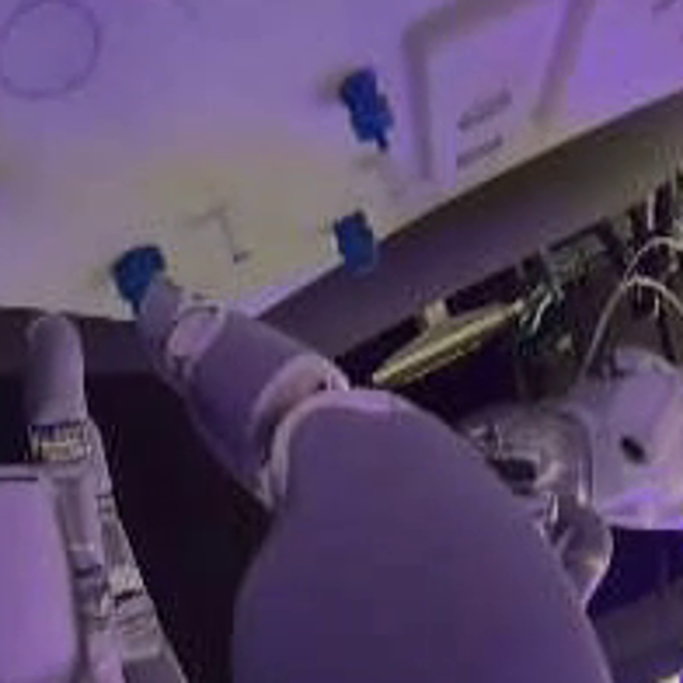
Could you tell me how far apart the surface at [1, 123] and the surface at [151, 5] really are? 0.041 m
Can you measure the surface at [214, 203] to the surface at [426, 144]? My estimate is 0.097 m.
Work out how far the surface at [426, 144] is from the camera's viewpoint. I'd say 0.213 m.
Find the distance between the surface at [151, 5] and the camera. I'd estimate 0.092 m.
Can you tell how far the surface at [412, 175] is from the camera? The camera is 0.249 m from the surface at [412, 175].
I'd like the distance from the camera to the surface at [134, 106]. Around 0.115 m.
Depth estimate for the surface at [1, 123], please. Its depth is about 0.090 m.
